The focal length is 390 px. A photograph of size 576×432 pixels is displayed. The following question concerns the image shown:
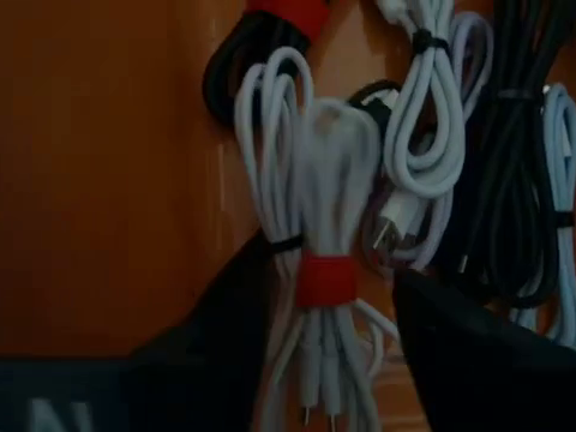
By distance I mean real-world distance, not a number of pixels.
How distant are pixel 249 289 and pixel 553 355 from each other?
0.058m

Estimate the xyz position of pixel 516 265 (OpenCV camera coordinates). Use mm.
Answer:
(79, 17, 130)

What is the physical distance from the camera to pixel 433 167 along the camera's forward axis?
12.6cm

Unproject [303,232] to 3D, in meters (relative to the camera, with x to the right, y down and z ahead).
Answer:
(0.005, 0.005, 0.122)

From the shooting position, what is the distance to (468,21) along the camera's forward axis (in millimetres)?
136

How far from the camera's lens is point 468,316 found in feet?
0.240

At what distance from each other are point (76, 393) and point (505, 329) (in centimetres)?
6.7

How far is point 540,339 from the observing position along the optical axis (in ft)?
0.214

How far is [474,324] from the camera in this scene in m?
0.070

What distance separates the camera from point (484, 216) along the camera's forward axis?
13.6 cm

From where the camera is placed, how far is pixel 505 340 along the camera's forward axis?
0.064 m

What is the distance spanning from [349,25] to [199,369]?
13.9 centimetres

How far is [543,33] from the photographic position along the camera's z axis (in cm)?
13.4

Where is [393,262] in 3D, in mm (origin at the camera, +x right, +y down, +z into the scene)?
(39, 17, 144)

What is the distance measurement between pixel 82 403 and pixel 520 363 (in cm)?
5.8

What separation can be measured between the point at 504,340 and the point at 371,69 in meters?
0.116

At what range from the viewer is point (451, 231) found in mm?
137
